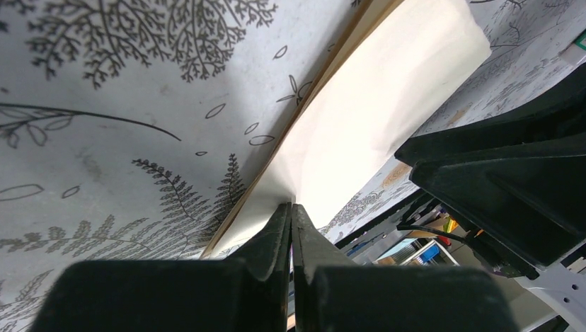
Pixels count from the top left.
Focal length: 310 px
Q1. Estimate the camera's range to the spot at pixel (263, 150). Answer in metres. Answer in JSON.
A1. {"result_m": 0.102}

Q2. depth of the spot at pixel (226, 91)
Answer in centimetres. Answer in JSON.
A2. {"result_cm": 7.3}

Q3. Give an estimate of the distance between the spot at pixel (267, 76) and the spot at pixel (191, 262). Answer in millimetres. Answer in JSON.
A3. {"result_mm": 54}

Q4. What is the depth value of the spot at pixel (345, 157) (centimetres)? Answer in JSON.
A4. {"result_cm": 14.6}

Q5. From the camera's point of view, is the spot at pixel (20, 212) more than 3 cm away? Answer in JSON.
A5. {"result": true}

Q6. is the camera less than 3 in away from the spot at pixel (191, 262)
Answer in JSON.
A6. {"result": true}

